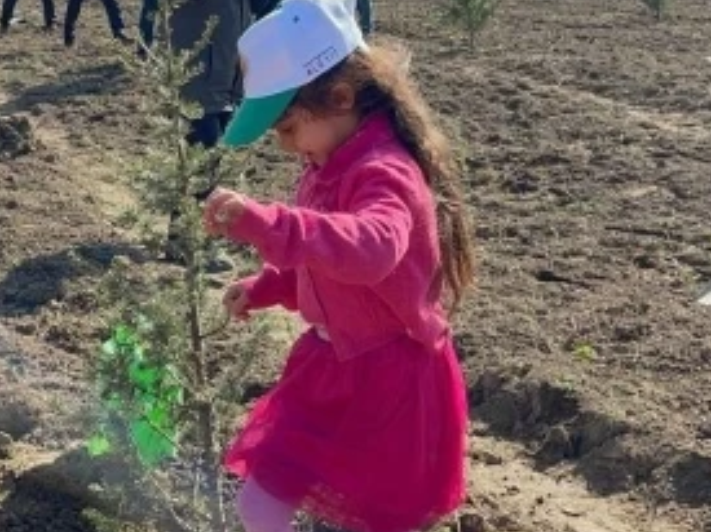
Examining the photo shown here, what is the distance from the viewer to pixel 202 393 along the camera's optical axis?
3.30m

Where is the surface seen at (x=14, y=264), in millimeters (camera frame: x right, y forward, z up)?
(-1607, 6720, 4)

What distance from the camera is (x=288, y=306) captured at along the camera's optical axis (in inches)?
118

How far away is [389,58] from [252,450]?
818mm

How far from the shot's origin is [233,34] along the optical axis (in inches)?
335

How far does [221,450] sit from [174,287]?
1.31ft

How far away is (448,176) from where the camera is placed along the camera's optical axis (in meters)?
2.87

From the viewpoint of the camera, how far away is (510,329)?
6.06m

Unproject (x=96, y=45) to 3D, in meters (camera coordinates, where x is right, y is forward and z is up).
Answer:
(-2.74, 15.17, 2.35)

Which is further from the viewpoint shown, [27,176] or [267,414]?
[27,176]

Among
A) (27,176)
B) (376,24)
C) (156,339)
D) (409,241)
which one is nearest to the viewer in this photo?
(409,241)

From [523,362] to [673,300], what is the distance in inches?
50.1

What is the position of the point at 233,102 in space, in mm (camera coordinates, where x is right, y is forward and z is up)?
(-699, 8298, 945)

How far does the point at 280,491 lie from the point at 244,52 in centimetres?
85

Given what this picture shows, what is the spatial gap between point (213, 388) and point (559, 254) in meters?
4.25

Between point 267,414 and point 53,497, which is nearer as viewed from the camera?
point 267,414

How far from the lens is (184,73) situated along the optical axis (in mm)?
3579

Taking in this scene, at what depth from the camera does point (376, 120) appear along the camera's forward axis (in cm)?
282

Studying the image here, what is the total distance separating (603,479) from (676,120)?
24.2ft

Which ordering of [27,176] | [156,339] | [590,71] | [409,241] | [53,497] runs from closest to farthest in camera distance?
1. [409,241]
2. [156,339]
3. [53,497]
4. [27,176]
5. [590,71]

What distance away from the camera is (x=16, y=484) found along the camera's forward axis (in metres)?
4.14

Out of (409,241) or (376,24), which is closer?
(409,241)

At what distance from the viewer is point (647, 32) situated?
1856cm
